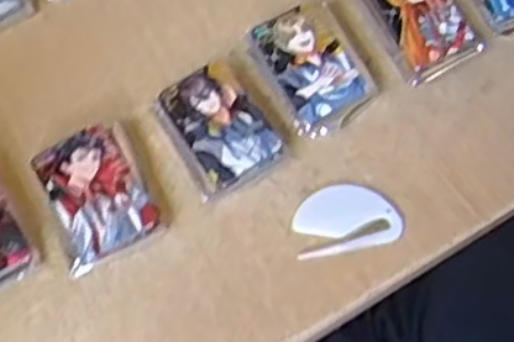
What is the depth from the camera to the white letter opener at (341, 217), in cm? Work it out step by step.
Edges: (291, 229), (397, 208)
Actual span parallel to the image plane ≈ 7.2 cm
Apparent span = √((397 − 291)² + (229 − 208)²) = 108 px
Focal length ≈ 790 px
Distance = focal length × actual span / apparent span = 790 × 7.2 / 108 = 52.7 cm
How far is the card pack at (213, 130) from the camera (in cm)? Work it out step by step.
Edges: (188, 75), (251, 180)
Actual span parallel to the image plane ≈ 8.5 cm
Apparent span = √((251 − 188)² + (180 − 75)²) = 122 px
Distance = focal length × actual span / apparent span = 790 × 8.5 / 122 = 55.0 cm
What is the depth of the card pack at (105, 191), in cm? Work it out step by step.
Edges: (66, 137), (119, 253)
Actual span parallel to the image plane ≈ 8.4 cm
Apparent span = √((119 − 66)² + (253 − 137)²) = 128 px
Distance = focal length × actual span / apparent span = 790 × 8.4 / 128 = 51.8 cm
